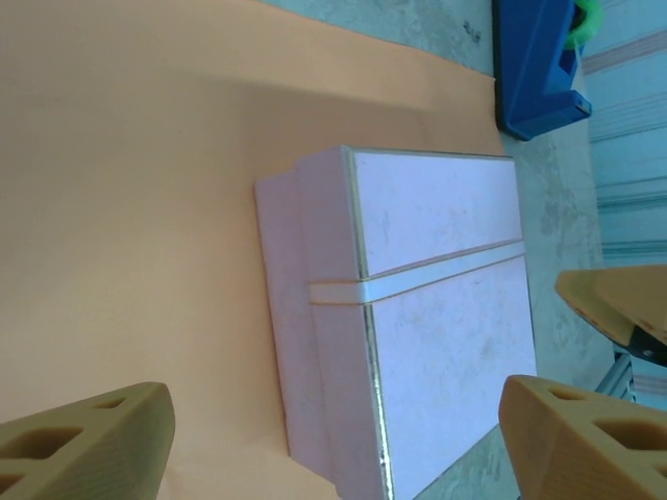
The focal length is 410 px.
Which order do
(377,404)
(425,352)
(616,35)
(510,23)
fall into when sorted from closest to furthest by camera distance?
1. (377,404)
2. (425,352)
3. (510,23)
4. (616,35)

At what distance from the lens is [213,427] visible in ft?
0.602

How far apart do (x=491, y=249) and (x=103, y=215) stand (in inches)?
7.45

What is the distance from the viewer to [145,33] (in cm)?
17.2

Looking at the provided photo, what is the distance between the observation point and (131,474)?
0.078 meters

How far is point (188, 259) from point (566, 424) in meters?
0.154

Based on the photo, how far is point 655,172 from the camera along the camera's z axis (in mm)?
598

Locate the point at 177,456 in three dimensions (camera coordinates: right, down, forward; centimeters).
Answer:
(-6.5, 8.9, 17.2)

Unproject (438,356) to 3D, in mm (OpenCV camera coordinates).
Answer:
(49, 50, 184)

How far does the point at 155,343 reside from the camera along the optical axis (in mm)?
168

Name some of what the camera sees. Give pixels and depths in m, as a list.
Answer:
- paper [125,208]: 0.163 m
- gift box [417,313]: 0.175 m

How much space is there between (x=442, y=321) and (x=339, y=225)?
0.071 metres

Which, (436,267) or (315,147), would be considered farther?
(315,147)

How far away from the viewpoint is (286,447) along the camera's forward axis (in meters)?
0.209

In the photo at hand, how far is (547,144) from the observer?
0.474 metres

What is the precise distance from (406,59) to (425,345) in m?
0.217

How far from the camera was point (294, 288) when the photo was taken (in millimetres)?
188

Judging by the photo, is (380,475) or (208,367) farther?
(208,367)
